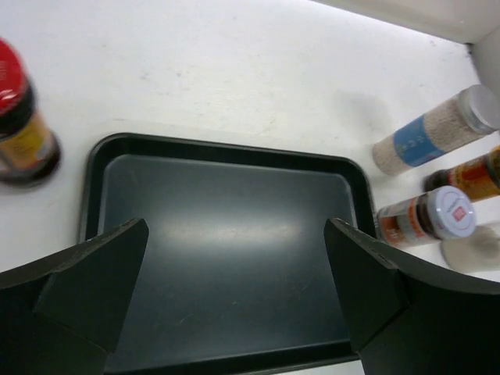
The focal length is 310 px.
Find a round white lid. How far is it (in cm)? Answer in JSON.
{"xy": [451, 214], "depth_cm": 34.1}
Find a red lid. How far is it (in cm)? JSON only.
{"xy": [12, 82], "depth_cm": 18.7}
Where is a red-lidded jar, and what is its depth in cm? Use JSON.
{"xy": [30, 150], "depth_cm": 23.7}
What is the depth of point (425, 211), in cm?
34.9
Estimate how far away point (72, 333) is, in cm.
8.8
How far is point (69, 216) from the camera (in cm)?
29.4
